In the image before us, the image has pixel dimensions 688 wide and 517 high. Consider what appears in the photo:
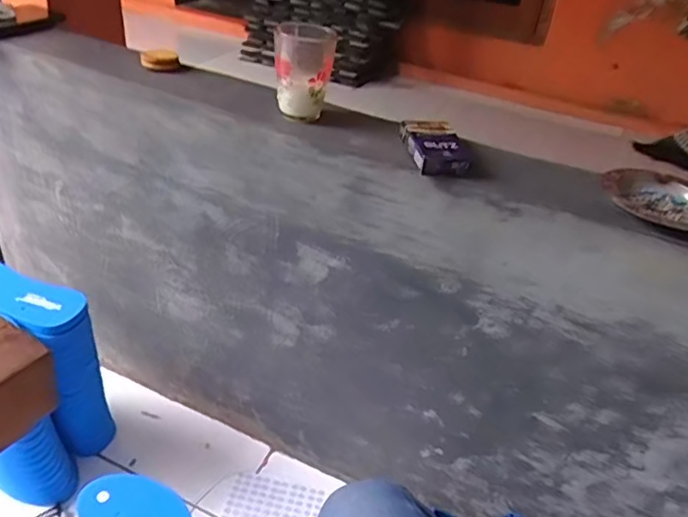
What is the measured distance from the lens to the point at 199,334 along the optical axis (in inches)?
33.68

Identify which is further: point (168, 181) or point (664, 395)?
point (168, 181)

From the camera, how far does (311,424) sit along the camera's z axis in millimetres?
838

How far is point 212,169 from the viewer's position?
0.69 m

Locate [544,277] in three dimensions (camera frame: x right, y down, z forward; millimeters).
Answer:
(197, 19, 567)

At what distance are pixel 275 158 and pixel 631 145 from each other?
1.50m

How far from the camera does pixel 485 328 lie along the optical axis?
0.63 meters

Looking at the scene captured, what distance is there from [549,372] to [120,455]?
24.91 inches

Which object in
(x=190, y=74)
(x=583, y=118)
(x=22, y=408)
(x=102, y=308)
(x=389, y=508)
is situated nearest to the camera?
(x=22, y=408)

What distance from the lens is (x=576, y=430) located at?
0.64 metres

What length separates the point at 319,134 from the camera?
616mm

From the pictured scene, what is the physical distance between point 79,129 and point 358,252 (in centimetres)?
41.2

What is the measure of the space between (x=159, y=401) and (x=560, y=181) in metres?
0.71

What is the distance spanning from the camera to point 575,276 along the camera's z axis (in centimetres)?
55.4

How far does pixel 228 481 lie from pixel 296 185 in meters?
0.47

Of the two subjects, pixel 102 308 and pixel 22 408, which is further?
pixel 102 308

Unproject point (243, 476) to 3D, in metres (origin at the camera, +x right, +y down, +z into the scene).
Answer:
(-0.149, 0.322, 0.856)

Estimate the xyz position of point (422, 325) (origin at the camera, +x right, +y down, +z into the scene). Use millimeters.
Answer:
(91, 77, 667)

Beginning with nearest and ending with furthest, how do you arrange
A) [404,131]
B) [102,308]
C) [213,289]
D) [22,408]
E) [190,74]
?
[22,408], [404,131], [190,74], [213,289], [102,308]

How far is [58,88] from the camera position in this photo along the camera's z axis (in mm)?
744

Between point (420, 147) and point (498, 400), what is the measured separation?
0.31 metres

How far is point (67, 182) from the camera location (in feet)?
2.69

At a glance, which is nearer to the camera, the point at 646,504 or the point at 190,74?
the point at 646,504
